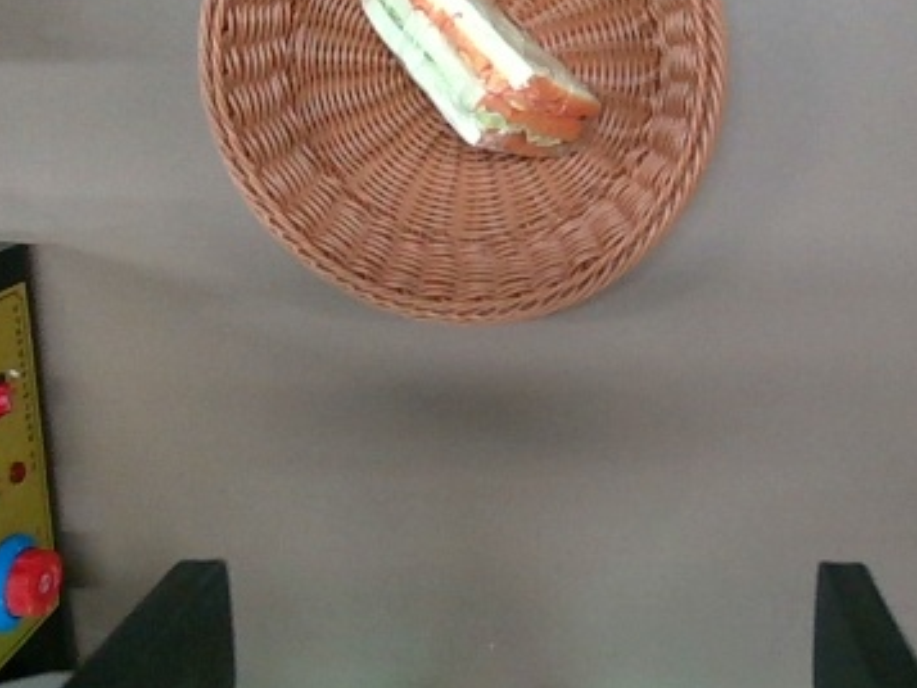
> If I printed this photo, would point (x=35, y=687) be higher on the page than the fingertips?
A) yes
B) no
B
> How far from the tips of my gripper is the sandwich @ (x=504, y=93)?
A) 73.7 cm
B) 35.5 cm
B
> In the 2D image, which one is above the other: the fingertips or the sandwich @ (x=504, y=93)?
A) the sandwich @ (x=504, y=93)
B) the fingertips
A
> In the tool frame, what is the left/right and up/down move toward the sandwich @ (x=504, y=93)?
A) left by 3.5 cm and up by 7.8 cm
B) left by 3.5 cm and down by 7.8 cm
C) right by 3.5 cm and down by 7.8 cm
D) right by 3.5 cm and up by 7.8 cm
A
